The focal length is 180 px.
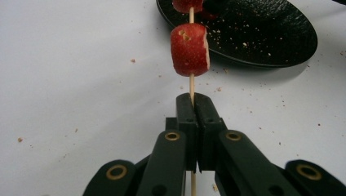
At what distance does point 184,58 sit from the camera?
8.8cm

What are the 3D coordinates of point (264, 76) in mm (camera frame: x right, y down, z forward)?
(100, -24, 195)

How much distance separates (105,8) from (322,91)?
27.5 centimetres

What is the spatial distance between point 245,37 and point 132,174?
0.22 metres

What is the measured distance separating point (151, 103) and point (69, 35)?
11.9cm

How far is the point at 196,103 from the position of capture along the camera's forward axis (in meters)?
0.09

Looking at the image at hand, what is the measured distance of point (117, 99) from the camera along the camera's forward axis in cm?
15.0

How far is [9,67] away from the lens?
15.1 cm

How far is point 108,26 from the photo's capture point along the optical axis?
203 mm

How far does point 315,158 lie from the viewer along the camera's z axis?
145 millimetres

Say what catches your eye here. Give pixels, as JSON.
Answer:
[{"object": "thin wooden skewer", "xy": [192, 83]}]

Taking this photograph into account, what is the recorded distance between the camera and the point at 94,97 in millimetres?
147

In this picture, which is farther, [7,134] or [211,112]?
[7,134]

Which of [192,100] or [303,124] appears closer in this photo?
[192,100]

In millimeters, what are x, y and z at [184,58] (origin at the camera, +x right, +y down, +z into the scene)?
(5, -20, 88)

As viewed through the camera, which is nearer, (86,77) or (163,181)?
(163,181)

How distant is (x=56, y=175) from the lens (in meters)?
0.11

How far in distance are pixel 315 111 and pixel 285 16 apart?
154 millimetres
